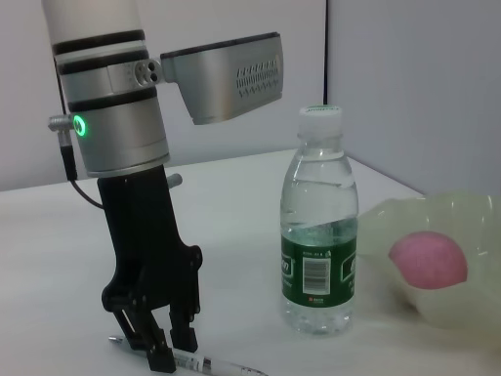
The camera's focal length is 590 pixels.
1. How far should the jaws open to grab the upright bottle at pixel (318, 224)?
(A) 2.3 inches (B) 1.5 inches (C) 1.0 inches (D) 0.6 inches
A
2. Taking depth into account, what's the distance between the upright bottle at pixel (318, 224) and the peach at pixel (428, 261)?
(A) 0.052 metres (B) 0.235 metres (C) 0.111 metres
C
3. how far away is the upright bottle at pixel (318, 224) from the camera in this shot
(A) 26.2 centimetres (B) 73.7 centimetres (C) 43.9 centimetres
C
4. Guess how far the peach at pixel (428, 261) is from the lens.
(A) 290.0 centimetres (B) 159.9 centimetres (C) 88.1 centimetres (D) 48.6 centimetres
D
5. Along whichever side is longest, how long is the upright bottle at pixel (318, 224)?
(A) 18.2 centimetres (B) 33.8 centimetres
A
